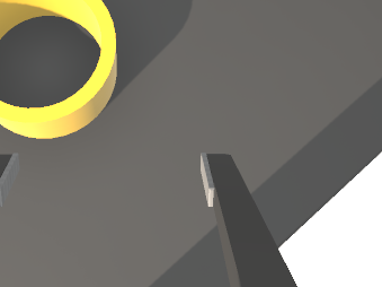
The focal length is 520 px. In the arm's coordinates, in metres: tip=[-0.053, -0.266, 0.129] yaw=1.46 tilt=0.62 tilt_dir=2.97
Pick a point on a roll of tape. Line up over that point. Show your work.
Roll of tape: pixel (15, 9)
Spot straight below the gripper: (116, 201)
Offset right in the picture ≈ -0.065 m
Offset up in the picture ≈ 0.117 m
Picture right, in the arm's axes = (cos(yaw), sin(yaw)) = (cos(1.46), sin(1.46)) = (0.111, 0.994)
Picture up, in the arm's axes = (-sin(yaw), cos(yaw)) = (-0.994, 0.111)
Move = offset right × picture right + offset up × picture up = -0.065 × (0.111, 0.994) + 0.117 × (-0.994, 0.111) = (-0.124, -0.052) m
Target = tip + move = (-0.053, -0.266) + (-0.124, -0.052) = (-0.177, -0.318) m
Distance to move = √((-0.124)² + (-0.052)²) = 0.134 m
Lined up to begin with (within 0.02 m)? 0.134 ≥ 0.02, so no
